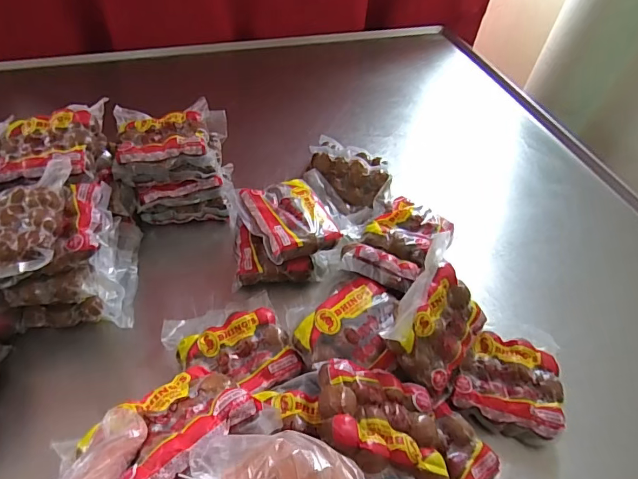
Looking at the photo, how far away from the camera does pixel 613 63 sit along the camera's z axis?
1064 millimetres

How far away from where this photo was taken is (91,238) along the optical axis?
457 millimetres

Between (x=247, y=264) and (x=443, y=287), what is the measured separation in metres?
0.24

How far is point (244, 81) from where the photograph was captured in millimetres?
945

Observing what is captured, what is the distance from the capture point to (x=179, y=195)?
2.001 ft

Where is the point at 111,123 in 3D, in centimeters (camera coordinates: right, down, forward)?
(-30.7, -17.0, 61.2)

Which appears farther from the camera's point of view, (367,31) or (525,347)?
(367,31)

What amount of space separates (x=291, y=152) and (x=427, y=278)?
423 millimetres

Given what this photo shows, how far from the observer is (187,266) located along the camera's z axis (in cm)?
59.4

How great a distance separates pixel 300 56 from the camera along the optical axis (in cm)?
105.4

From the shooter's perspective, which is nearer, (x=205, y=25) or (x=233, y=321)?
(x=233, y=321)

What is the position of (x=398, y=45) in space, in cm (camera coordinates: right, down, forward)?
(19.5, -49.1, 114.0)

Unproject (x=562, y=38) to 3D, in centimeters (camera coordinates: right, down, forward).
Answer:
(56.8, -47.3, 110.4)

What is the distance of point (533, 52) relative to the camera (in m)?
1.38

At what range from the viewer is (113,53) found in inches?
39.01

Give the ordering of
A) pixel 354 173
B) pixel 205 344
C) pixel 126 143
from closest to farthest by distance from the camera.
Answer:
pixel 205 344 → pixel 126 143 → pixel 354 173

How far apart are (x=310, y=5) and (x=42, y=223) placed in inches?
34.33

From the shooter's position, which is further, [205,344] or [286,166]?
[286,166]

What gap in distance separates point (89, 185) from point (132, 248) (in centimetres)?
11.3

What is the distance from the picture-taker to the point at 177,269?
58.5 centimetres

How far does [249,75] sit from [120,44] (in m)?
0.33

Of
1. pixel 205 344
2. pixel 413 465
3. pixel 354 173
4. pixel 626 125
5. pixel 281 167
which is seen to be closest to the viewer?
pixel 413 465

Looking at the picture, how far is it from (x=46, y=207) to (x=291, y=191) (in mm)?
311
